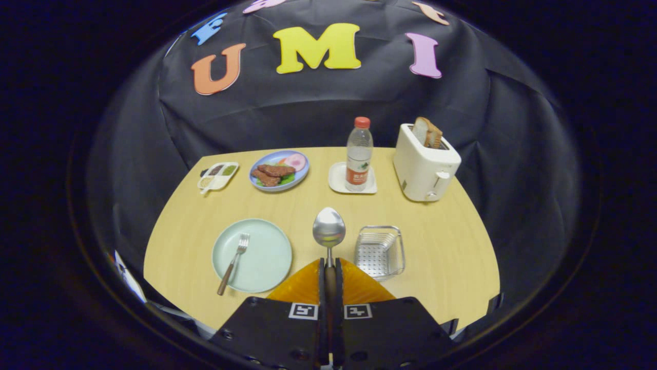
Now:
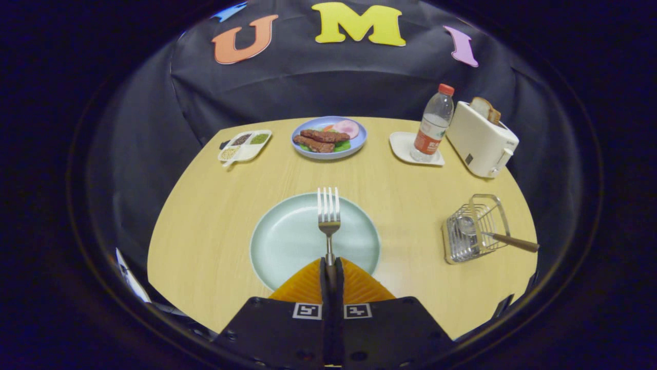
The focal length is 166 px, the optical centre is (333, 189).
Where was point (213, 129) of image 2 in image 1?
[198, 154]
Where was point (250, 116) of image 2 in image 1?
[227, 145]
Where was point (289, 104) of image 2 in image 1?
[257, 135]
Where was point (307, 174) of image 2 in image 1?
[256, 204]
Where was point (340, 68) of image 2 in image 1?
[297, 100]
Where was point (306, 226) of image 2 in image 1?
[248, 244]
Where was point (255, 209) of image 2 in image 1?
[220, 229]
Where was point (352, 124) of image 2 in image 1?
[300, 157]
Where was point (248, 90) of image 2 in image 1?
[224, 122]
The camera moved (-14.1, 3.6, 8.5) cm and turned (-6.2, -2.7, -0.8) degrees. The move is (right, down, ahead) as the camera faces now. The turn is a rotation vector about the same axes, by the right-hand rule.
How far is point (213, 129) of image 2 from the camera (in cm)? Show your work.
Match in image 1: (198, 154)
Lens distortion: too large to triangulate
Depth ≈ 66.6 cm
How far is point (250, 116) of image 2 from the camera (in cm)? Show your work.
Match in image 1: (227, 145)
Lens distortion: too large to triangulate
Depth ≈ 63.1 cm
